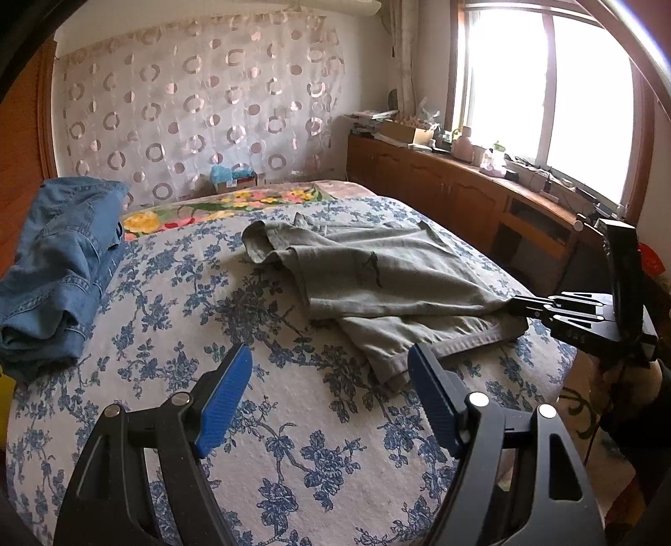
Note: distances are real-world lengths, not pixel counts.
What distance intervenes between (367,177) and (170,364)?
6.596 ft

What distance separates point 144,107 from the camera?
1.13 m

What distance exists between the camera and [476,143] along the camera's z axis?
1335 mm

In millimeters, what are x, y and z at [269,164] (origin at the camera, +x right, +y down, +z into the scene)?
(-497, -829, 1829)

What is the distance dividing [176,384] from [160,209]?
116.3 centimetres

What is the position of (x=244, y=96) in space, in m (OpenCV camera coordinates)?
(-0.632, -1.257, 1.462)

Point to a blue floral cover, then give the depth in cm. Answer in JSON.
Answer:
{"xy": [189, 294], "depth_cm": 24.6}

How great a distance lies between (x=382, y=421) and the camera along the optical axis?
15.7cm

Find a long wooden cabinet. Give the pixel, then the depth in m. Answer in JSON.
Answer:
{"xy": [462, 193], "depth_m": 1.282}

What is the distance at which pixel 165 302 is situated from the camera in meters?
0.23

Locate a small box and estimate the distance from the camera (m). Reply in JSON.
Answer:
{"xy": [233, 178], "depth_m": 1.628}

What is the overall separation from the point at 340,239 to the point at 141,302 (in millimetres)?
262

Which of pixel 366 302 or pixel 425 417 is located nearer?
pixel 425 417

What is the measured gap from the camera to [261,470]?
0.399 feet

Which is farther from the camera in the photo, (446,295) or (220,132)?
(220,132)

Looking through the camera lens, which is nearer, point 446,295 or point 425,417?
point 425,417

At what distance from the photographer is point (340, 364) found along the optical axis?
0.642ft

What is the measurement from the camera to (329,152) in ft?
6.56

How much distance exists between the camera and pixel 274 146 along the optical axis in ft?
5.82

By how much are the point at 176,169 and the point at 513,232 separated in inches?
86.17
